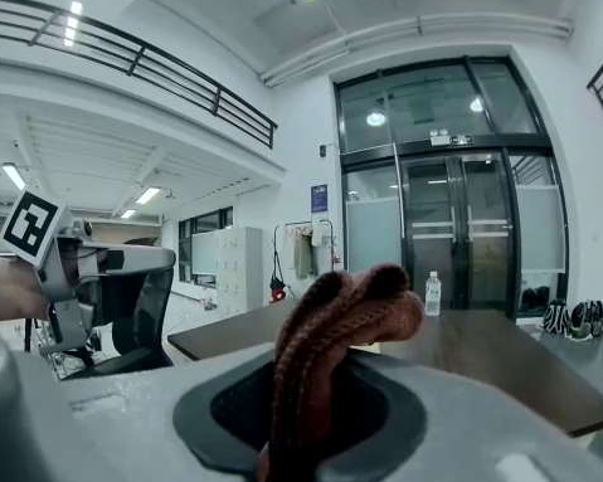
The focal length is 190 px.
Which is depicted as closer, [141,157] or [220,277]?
[141,157]

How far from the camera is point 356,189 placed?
306.8 centimetres

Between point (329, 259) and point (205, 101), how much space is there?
301.0 centimetres

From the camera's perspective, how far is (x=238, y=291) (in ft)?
10.879

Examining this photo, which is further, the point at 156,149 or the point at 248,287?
the point at 248,287

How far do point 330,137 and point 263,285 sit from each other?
2.889 m

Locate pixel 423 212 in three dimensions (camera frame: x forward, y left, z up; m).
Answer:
(2.475, -1.764, 0.435)

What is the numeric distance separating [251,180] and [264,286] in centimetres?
210.7

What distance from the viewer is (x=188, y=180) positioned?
11.765ft

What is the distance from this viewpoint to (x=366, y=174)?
117.80 inches

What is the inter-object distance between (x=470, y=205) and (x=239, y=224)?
4.084 m

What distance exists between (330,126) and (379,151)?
0.932 metres

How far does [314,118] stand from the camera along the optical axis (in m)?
3.144

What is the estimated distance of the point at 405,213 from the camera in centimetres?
257.2

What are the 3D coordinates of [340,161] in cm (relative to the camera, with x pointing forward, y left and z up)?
(310.2, -65.9, 135.8)

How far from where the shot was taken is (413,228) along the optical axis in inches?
99.91

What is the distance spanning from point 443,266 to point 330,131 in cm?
274.0

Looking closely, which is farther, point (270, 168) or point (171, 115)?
point (270, 168)

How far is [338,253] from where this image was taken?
269.0cm

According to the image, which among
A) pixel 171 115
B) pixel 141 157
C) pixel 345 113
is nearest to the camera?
pixel 171 115

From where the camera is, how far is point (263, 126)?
3.357 meters

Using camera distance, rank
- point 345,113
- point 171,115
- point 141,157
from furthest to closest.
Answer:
point 345,113
point 141,157
point 171,115

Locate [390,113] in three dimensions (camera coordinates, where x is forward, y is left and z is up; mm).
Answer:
(2785, -1522, 2210)
